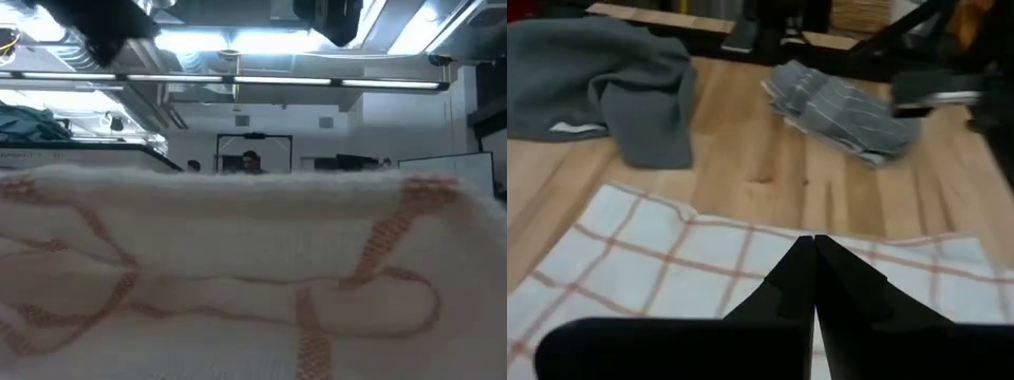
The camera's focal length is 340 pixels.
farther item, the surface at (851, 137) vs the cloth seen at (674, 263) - the surface at (851, 137)
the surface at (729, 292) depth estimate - 13 in
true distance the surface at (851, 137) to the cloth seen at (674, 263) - 11 in
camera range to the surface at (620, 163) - 17 in
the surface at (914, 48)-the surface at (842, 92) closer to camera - the surface at (842, 92)
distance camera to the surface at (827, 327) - 3 in
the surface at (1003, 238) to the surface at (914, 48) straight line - 16 in
